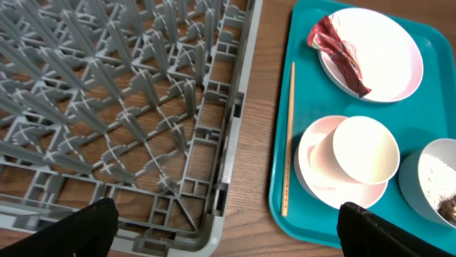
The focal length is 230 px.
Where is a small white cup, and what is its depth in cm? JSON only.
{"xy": [355, 156], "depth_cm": 24.7}
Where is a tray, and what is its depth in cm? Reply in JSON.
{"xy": [418, 118], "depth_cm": 37.9}
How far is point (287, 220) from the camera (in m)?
0.301
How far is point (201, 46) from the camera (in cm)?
26.3
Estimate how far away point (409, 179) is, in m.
0.315
